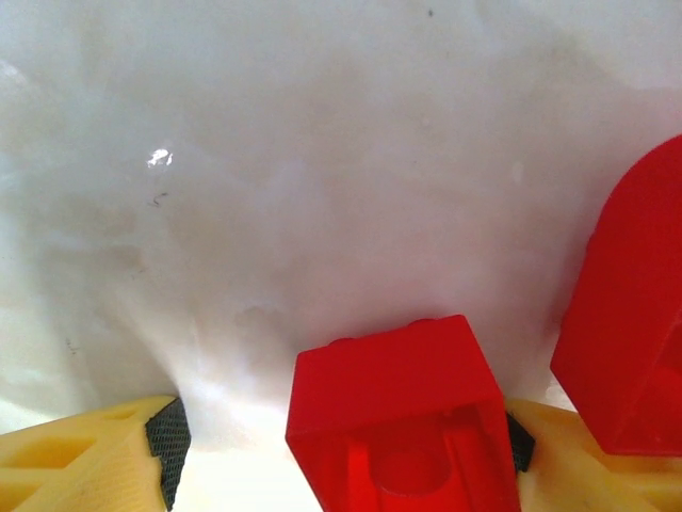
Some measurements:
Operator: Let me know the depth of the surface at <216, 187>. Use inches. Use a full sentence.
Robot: In camera coordinates, the surface at <216, 187> has a depth of 2.7 in.
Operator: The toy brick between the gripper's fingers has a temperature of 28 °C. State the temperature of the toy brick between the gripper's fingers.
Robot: 28 °C.
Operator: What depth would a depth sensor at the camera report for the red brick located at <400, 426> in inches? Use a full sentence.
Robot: From the lens, the red brick located at <400, 426> is about 2.5 in away.
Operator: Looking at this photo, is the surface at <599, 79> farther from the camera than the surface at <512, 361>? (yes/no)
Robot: no
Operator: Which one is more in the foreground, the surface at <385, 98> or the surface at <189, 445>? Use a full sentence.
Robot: Between the surface at <189, 445> and the surface at <385, 98>, the nearer to the camera turns out to be the surface at <385, 98>.
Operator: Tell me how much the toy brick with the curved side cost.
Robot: I can't tell its price from the photo.
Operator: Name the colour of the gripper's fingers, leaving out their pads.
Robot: The gripper's fingers are yellow.
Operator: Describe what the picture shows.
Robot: Two red plastic toy bricks, one of them with a curved side, are on a pale, shiny surface near the yellow fingers of a gripper.
